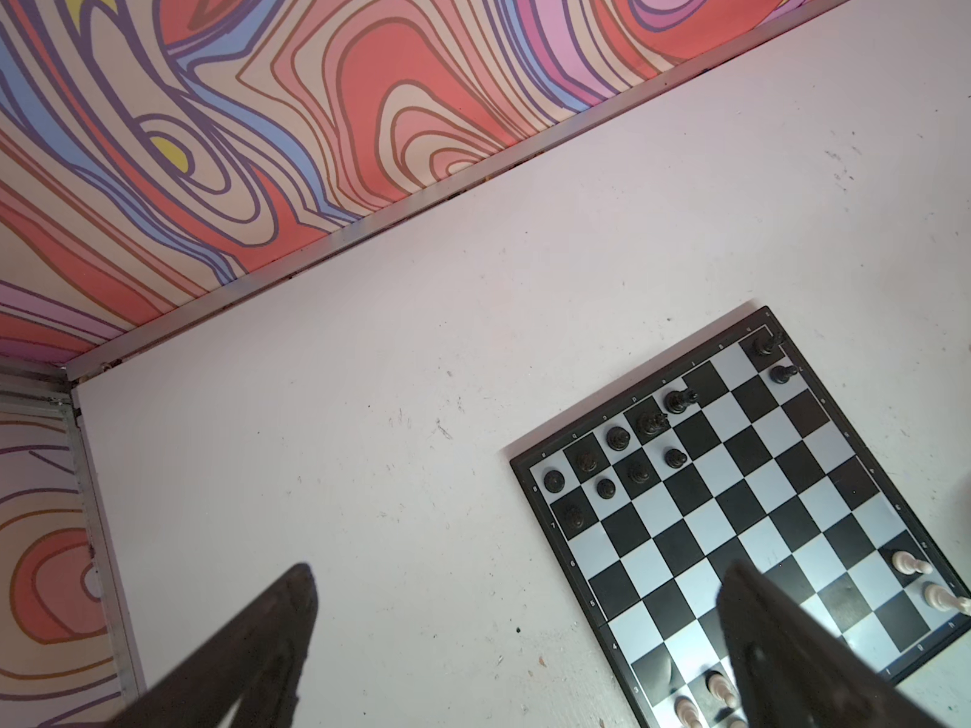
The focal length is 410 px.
Operator: You're looking through the wrist camera. How would you move to aim straight at the white pawn near (x=723, y=691)?
Robot: right by 16.3 cm, then down by 26.6 cm
Operator: The gripper needs to line up with the white chessmen near (x=937, y=595); what side-to-side move does that take?
Robot: right by 33.7 cm
Operator: Can you tell me the distance from the gripper's fingers to the black-and-silver checked chessboard near (x=784, y=496)?
Robot: 35.0 cm
Operator: From the tips of the fingers, how far forward along the approach axis is the white chessmen near (x=937, y=595)?
Robot: 14.3 cm
